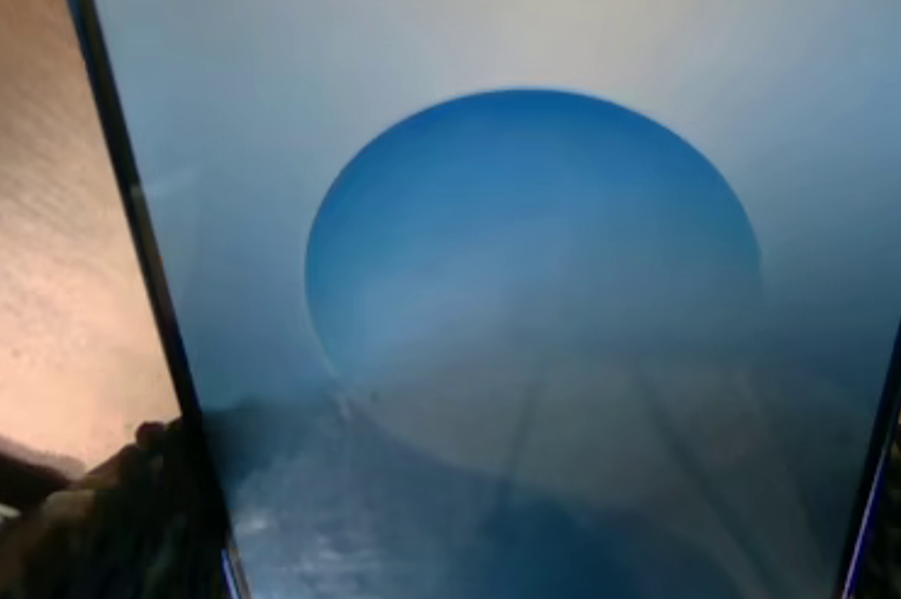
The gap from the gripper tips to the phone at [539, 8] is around 5.7 centimetres.
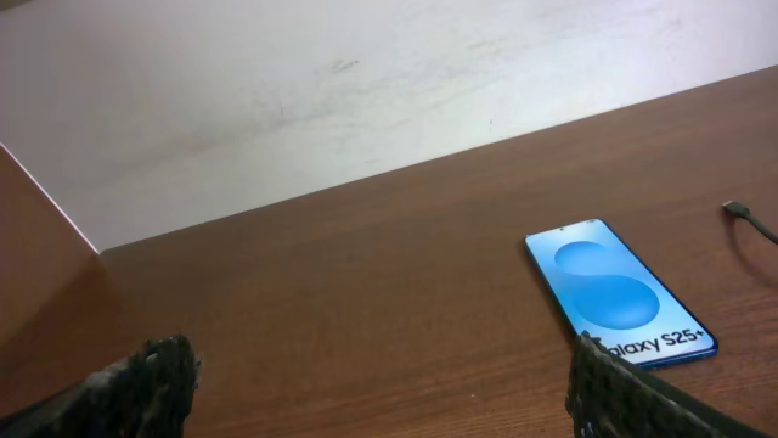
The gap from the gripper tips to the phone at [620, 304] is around 25.6 centimetres.
